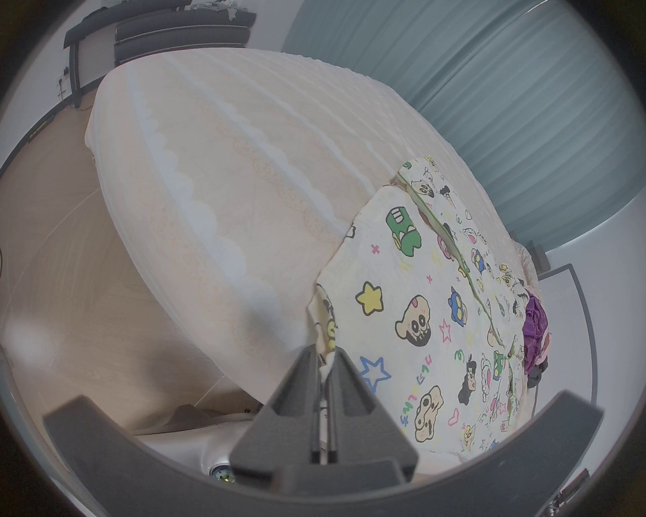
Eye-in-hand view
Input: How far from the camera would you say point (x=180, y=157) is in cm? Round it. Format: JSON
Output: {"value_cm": 9}
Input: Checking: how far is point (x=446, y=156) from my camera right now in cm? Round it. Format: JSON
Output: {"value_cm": 54}
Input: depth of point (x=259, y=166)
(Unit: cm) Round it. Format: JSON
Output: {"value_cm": 12}
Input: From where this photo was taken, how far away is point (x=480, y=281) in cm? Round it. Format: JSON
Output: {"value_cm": 23}
